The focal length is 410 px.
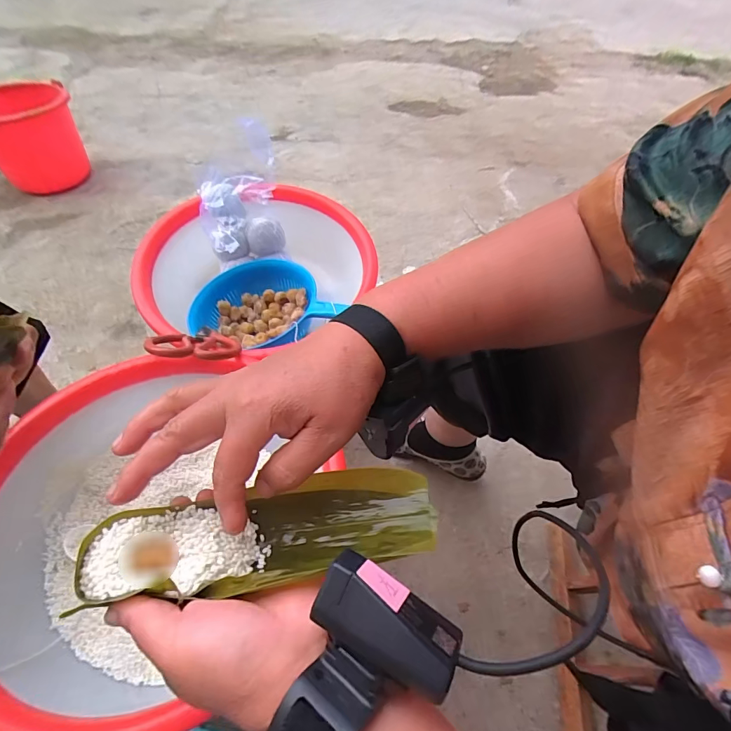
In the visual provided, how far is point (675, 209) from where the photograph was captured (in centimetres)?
23.5

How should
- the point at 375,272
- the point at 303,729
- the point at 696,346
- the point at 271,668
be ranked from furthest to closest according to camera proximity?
the point at 375,272 > the point at 696,346 > the point at 271,668 > the point at 303,729

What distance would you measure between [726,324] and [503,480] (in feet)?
2.290

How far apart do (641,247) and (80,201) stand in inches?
69.61

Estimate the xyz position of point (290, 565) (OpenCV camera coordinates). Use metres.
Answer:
(-0.046, 0.123, 0.250)

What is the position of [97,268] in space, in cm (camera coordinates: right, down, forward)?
(-78.1, -28.3, 118.3)

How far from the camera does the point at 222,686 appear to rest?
0.623 ft

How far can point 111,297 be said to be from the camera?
111.2 cm

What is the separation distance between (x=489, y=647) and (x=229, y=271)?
0.745m

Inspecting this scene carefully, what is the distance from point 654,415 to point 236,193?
64.0 cm

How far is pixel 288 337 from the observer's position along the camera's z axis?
22.83 inches

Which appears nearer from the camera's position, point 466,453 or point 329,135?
point 466,453

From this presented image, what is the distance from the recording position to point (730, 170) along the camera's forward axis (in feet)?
0.691

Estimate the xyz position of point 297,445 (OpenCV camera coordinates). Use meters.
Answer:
(-0.039, 0.045, 0.229)

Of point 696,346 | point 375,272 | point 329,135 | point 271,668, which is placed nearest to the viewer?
point 271,668

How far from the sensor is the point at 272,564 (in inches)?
10.01

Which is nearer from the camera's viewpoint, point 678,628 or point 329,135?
point 678,628

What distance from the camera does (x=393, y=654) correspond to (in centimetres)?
18.4

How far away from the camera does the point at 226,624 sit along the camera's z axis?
0.202 meters

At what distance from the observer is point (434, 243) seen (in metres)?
1.368

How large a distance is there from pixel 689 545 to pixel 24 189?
204.1 cm

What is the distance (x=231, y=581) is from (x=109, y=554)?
74 millimetres

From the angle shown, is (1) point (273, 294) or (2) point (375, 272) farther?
(1) point (273, 294)
